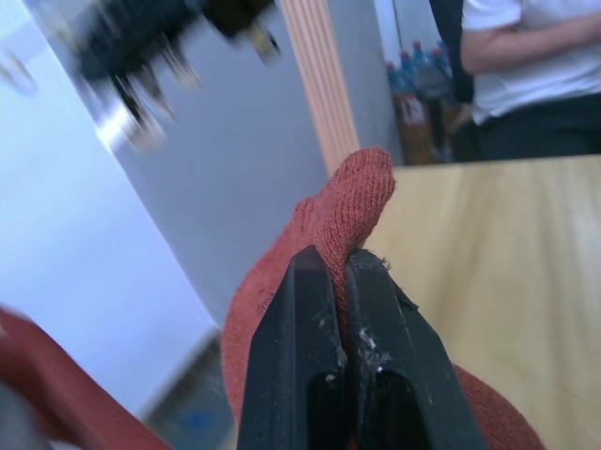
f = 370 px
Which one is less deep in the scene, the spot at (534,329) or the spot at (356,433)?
The spot at (356,433).
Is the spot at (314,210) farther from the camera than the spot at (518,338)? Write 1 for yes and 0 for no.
0
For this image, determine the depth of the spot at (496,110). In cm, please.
88.2 centimetres.
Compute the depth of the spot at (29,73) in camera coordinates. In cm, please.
82.7 centimetres.
